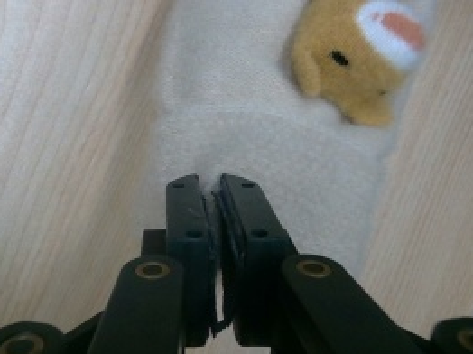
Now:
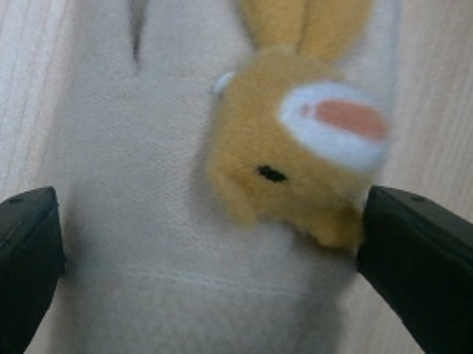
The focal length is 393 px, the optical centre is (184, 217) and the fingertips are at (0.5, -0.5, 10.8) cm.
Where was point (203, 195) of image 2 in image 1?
[288, 67]
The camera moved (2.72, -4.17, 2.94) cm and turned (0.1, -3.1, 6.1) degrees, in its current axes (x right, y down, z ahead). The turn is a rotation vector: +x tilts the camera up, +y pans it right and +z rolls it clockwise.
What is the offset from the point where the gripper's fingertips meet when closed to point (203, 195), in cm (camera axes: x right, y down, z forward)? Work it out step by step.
Same point in image 1: (288, 67)
Lens distortion: small
With the camera's turn undone = (288, 67) rotated by (-0.1, 3.1, -6.1) degrees = (294, 54)
Disparity in y = 54 - 195 = -141 px
Pixels from centre = 54 - 217 = -163 px
Depth = (focal length * move down - pixels from centre * move ahead) / disparity = (393 * (-4.17) - (-163) * 2.94) / (-141) = (-1638.81 - (-479.22)) / (-141) = -1159.59 / (-141) = 8.2 cm
Right of the camera = (x - centre x) * depth / focal length = (203 - 184) * 8.2 / 393 = 0.4 cm
Down from the camera = (y - centre y) * depth / focal length = (195 - 217) * 8.2 / 393 = -0.5 cm
Offset = (right, down, depth) - fingertips = (0.4, -0.5, 8.2) - (0.5, -0.5, 10.8) = (-0.1, 0.0, -2.6) cm
Between the fingers? yes
